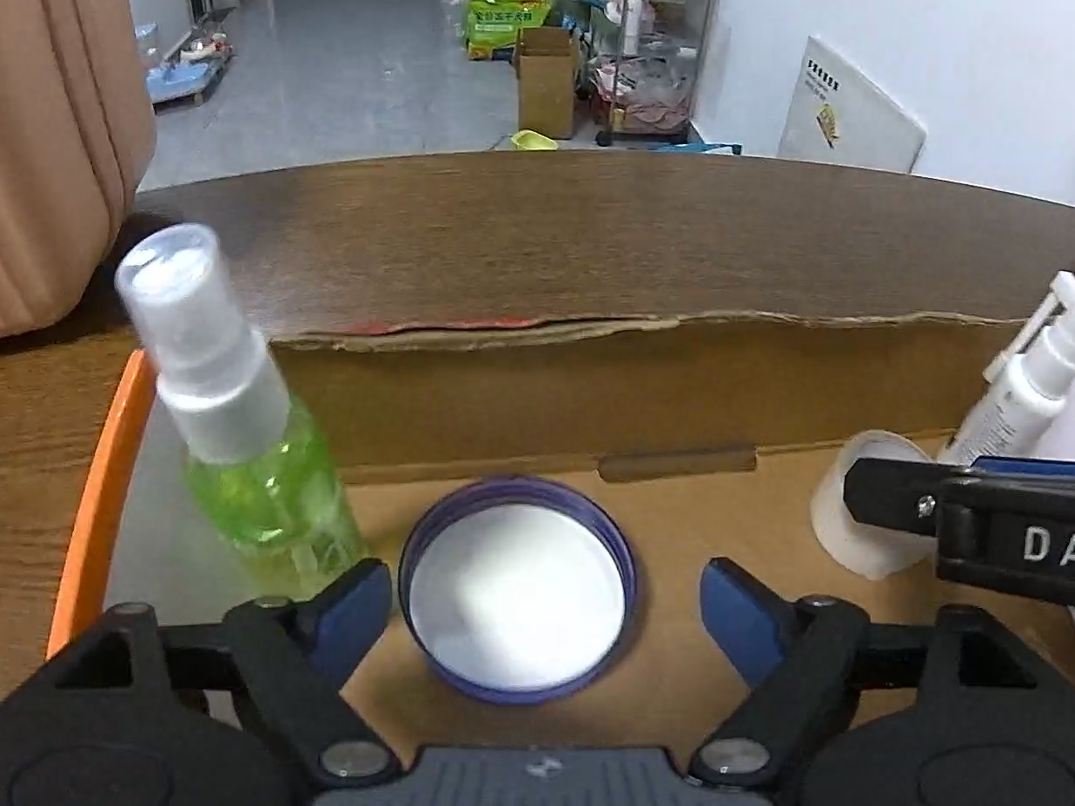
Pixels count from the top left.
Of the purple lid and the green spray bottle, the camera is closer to the green spray bottle.
